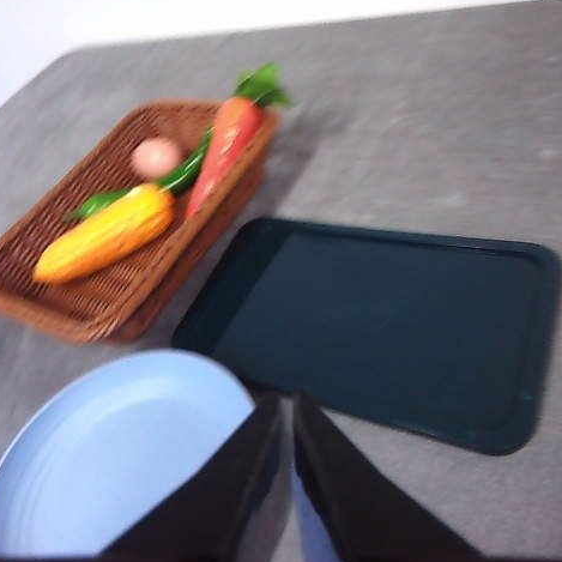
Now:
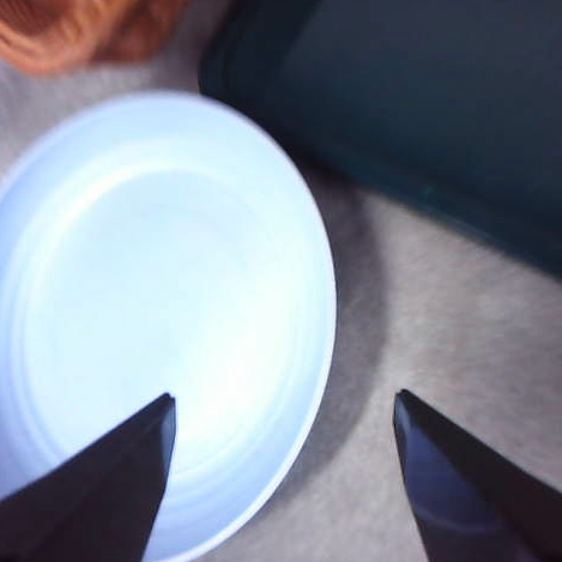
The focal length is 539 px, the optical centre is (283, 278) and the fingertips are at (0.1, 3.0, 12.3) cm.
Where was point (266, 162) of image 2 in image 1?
[215, 381]
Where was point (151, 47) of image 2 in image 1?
[139, 332]
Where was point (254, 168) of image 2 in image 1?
[211, 382]
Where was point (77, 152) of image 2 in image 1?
[90, 391]
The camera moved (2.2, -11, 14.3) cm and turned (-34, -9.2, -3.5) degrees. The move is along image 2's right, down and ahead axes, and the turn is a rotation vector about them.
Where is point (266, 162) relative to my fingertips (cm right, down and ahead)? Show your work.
Same point in image 1: (215, 381)
Lens distortion: small
Corrected for the turn = (215, 381) rotated by (34, 9.2, 3.5) degrees = (307, 45)
Disparity in y = 45 - 162 = -117 px
Pixels from centre = 45 - 278 = -233 px
Depth = (focal length × move down - pixels from centre × move ahead) / disparity = (539 × (-11) - (-233) × 14.3) / (-117) = (-5929 - (-3331.9)) / (-117) = -2597.1 / (-117) = 22.2 cm
Right of the camera = (x - centre x) × depth / focal length = (266 - 283) × 22.2 / 539 = -0.7 cm
Down from the camera = (y - centre y) × depth / focal length = (162 - 278) × 22.2 / 539 = -4.8 cm
Offset = (right, down, depth) - fingertips = (-0.7, -4.8, 22.2) - (0.1, 3.0, 12.3) = (-0.8, -7.8, 9.9) cm
If I closed now, would that point be between the fingertips? no
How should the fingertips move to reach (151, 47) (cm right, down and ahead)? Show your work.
Same point in image 1: (139, 332)
Lens distortion: small
Corrected for the turn = (139, 332) rotated by (34, 9.2, 3.5) degrees = (226, -16)
Disparity in x = 226 - 151 = 75 px
Pixels from centre = 226 - 283 = -57 px
Depth = (focal length × move right - pixels from centre × move ahead) / disparity = (539 × 2.2 - (-57) × 14.3) / 75 = (1185.8 - (-815.1)) / 75 = 2000.9 / 75 = 26.7 cm
Right of the camera = (x - centre x) × depth / focal length = (151 - 283) × 26.7 / 539 = -6.5 cm
Down from the camera = (y - centre y) × depth / focal length = (47 - 278) × 26.7 / 539 = -11.4 cm
Offset = (right, down, depth) - fingertips = (-6.5, -11.4, 26.7) - (0.1, 3.0, 12.3) = (-6.6, -14.4, 14.4) cm
If I closed now, would that point be between the fingertips? no
